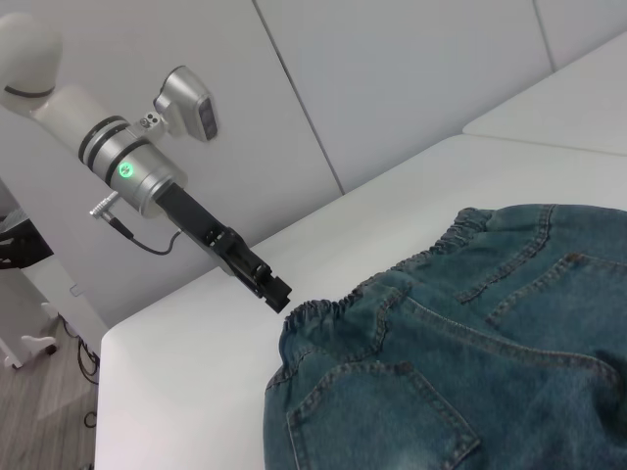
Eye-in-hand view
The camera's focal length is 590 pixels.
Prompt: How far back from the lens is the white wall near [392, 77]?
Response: 0.863 meters

